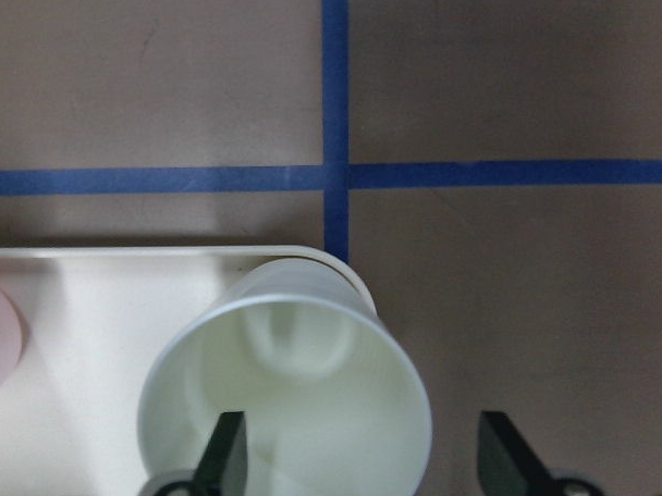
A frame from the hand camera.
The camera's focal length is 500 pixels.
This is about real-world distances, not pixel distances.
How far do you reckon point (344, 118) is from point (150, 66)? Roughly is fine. about 75mm
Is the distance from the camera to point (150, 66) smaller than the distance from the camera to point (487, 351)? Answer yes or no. yes
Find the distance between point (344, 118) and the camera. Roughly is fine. about 197mm
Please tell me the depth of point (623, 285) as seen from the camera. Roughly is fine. about 217mm
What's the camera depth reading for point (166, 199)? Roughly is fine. about 201mm
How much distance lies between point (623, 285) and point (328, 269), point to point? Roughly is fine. about 128mm
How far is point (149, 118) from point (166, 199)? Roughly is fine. about 32mm
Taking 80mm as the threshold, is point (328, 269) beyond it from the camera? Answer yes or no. yes
